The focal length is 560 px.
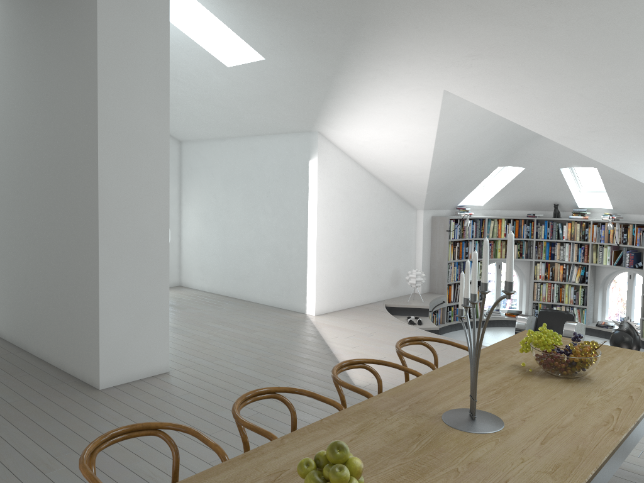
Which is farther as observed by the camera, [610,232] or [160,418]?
[610,232]

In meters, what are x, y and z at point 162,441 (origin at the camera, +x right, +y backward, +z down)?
(-1.13, -3.95, 1.53)

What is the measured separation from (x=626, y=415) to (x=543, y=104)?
147 inches

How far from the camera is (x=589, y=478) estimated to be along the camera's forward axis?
1.97 meters

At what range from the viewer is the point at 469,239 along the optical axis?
10072mm

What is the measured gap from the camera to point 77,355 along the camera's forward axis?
205 inches

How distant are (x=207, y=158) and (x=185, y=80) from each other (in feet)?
7.25

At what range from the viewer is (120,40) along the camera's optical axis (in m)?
4.88

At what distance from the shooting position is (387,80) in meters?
5.98

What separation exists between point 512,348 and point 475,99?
3086 mm

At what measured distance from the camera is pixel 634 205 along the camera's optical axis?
930 cm

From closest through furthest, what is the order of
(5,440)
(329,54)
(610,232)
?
1. (5,440)
2. (329,54)
3. (610,232)

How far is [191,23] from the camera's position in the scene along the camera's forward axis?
6334 mm

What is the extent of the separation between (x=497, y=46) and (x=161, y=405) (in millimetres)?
4192

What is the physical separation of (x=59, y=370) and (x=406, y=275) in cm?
547

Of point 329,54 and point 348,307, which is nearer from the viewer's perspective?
point 329,54

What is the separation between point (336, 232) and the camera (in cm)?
822

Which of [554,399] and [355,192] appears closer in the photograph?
[554,399]

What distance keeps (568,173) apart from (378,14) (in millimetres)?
6041

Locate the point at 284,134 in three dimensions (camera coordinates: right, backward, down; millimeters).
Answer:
(-554, -8249, -1339)

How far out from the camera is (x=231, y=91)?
24.2ft

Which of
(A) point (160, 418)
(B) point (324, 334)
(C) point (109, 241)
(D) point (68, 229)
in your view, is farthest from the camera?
(B) point (324, 334)

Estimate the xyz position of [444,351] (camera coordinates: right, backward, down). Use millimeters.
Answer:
(1385, -6282, 1432)
